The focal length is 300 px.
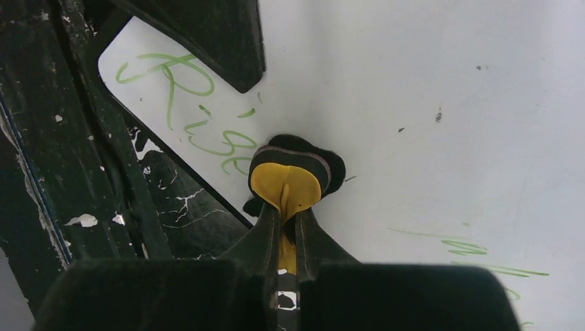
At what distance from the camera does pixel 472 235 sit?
0.457 feet

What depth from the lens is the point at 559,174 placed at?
0.109 metres

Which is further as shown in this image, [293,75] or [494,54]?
[293,75]

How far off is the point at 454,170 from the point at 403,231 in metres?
0.045

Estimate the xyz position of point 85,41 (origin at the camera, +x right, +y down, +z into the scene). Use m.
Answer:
(-0.164, -0.101, 0.234)

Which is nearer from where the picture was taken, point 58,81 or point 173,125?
point 173,125

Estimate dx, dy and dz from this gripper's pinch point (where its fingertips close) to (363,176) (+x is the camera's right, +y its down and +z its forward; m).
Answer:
(0.039, -0.014, -0.016)

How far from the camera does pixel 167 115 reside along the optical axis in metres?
0.140

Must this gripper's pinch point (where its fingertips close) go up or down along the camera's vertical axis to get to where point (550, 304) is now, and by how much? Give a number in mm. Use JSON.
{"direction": "down", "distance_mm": 52}

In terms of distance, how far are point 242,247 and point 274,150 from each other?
4.9 cm

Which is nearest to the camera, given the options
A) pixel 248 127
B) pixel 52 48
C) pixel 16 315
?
pixel 248 127

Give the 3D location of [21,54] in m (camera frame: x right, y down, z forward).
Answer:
(-0.216, -0.091, 0.236)

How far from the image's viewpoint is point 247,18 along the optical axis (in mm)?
92

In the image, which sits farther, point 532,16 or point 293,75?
point 293,75

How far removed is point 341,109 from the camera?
113 mm

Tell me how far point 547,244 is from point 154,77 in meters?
0.185

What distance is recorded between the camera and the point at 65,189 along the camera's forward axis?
259 millimetres

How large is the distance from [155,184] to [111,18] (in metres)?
0.163

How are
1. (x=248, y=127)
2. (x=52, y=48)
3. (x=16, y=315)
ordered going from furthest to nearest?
(x=16, y=315)
(x=52, y=48)
(x=248, y=127)

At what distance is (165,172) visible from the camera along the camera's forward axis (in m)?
0.250

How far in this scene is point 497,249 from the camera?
0.457 feet

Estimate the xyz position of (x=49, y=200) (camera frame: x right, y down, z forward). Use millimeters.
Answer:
(-215, 28, 261)

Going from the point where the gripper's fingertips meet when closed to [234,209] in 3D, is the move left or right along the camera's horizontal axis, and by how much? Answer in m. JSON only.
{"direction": "left", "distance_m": 0.027}

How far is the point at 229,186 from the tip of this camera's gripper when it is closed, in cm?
3.1

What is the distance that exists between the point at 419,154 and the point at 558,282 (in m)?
0.099

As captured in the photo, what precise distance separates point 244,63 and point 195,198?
0.176m

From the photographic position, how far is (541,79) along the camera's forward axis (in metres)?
0.090
